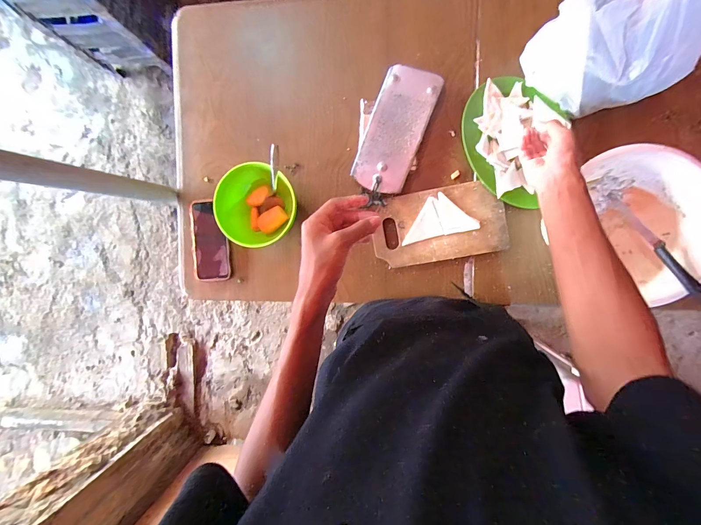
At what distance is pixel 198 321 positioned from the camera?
146.1 cm

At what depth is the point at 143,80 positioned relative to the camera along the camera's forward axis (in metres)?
1.430

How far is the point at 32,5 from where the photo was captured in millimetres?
1068

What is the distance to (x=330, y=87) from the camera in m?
0.640

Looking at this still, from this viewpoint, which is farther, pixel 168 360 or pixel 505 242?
pixel 168 360

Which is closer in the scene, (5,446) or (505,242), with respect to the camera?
(505,242)

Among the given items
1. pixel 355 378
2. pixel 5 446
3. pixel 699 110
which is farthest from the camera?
pixel 5 446

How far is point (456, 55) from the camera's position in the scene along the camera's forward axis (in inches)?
23.52

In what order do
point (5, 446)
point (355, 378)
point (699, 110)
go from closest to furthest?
point (355, 378) → point (699, 110) → point (5, 446)

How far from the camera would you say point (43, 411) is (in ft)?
4.782

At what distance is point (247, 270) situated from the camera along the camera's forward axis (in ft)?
2.198

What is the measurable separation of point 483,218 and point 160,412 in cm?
147.7

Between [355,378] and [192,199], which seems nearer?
[355,378]

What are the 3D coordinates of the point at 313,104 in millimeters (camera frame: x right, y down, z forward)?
(-74, -320, 647)

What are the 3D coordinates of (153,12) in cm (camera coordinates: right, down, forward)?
(-73.5, -93.5, 119.2)

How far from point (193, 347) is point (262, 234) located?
1079 millimetres

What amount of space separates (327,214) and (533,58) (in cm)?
48.7

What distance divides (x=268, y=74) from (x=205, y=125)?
0.167 metres

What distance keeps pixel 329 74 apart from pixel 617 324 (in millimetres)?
624

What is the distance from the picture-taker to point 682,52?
1.461 feet

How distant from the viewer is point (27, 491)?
91.3 centimetres

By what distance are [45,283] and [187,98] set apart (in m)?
1.470

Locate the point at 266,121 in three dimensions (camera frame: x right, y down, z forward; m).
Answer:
(-0.173, -0.291, 0.657)
